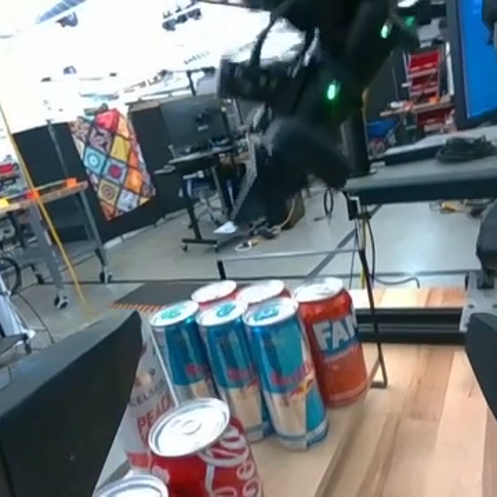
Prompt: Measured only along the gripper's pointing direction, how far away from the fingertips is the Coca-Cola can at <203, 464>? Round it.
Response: 11cm

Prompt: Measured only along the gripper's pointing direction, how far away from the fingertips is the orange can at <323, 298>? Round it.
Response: 30cm

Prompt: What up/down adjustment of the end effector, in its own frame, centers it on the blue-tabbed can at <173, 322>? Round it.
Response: 16cm down

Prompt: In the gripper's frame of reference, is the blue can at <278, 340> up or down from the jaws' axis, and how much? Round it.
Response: 15cm down

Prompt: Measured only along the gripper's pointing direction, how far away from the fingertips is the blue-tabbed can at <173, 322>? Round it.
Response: 29cm

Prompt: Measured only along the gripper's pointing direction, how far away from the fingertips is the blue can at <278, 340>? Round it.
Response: 24cm

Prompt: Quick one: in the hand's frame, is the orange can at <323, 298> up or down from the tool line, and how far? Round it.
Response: 14cm down

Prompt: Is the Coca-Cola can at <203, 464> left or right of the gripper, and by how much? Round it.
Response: 5cm left

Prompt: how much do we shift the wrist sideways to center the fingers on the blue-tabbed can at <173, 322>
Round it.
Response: 10cm left

